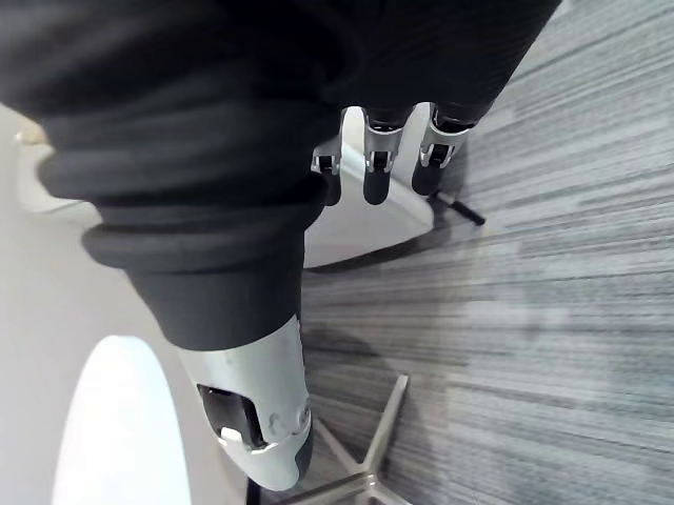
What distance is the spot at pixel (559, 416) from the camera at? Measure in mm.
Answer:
About 544 mm from the camera.
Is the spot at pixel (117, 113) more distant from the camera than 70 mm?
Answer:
No
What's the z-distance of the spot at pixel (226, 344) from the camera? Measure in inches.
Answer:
Roughly 2.6 in.
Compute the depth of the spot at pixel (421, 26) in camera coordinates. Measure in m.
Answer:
Maybe 0.065 m.
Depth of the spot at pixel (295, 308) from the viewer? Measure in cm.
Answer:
The spot at pixel (295, 308) sits about 7.9 cm away.
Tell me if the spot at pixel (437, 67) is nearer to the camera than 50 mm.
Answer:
No
